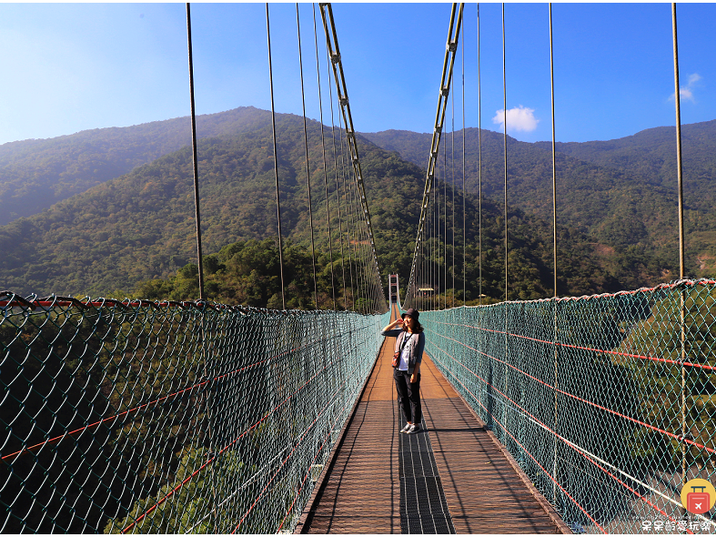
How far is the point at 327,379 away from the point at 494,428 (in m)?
1.73

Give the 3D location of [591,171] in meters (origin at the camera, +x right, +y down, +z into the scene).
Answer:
(26.53, -11.00, 53.93)

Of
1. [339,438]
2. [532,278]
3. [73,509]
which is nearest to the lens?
[73,509]

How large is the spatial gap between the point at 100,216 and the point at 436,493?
39.3m

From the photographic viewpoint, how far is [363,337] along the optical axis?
29.2 ft

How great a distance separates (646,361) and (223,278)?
24.1 m

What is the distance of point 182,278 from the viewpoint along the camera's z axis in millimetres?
24760

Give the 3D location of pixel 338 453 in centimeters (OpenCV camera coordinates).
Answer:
(-17, 164, 421)

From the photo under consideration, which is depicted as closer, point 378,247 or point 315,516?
point 315,516

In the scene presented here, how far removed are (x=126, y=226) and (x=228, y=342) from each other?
36625mm

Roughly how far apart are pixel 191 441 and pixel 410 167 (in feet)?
179

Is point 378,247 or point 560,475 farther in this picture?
point 378,247

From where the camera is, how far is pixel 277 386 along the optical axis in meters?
2.75

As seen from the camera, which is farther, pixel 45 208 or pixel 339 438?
pixel 45 208

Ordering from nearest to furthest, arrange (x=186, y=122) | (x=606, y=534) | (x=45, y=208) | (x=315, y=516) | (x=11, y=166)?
(x=606, y=534) → (x=315, y=516) → (x=45, y=208) → (x=11, y=166) → (x=186, y=122)

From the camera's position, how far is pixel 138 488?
8.50 meters

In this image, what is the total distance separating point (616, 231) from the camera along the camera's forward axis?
35.5 metres

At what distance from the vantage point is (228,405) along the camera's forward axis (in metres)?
2.02

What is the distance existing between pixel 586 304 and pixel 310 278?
26.2m

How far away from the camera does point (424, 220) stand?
2638cm

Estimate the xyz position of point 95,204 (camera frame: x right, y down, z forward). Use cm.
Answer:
(-2088, -509, 3784)

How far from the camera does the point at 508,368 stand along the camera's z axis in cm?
409

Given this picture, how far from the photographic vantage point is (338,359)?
204 inches
